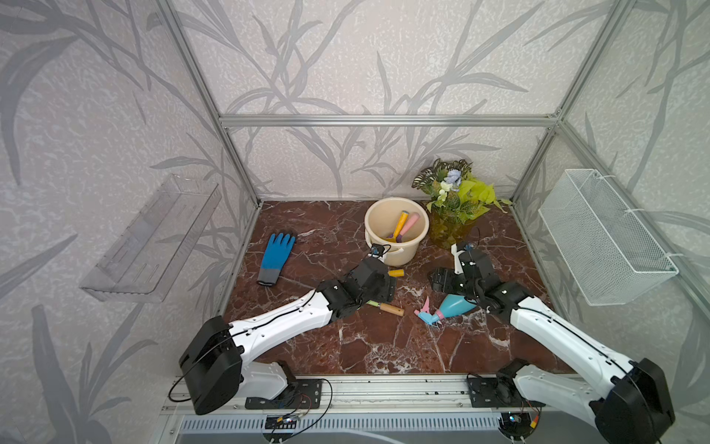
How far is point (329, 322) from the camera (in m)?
0.559
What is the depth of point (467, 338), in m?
0.851
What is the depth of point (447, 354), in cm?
82.1
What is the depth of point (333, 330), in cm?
86.3
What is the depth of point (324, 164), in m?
1.138
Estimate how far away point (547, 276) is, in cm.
103.8
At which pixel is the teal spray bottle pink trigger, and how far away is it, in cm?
(453, 304), 85.6 cm
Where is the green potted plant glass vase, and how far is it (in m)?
(457, 198), 0.938 m
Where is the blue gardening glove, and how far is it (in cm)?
(277, 251), 104.5 cm
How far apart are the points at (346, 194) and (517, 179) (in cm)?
76.3
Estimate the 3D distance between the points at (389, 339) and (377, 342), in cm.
4.0
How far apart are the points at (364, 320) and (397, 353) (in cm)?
14.5
